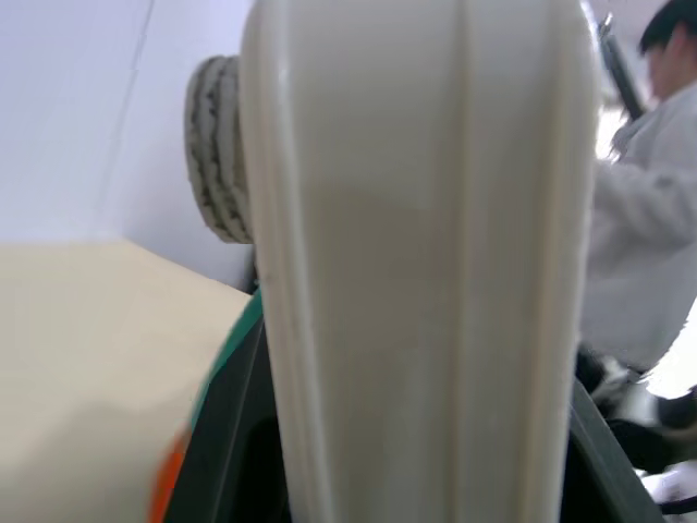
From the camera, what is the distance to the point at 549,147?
0.057 metres

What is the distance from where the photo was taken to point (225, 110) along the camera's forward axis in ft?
0.206

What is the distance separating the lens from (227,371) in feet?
0.227

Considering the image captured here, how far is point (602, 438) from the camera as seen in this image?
6.8 centimetres

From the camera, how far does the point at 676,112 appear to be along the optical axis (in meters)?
0.903

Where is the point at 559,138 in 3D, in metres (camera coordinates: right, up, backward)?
(0.028, 0.017, -0.057)

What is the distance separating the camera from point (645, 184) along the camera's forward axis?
2.907ft

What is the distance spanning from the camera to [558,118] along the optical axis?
57 millimetres

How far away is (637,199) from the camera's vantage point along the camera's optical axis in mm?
883

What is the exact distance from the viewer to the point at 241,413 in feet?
0.209
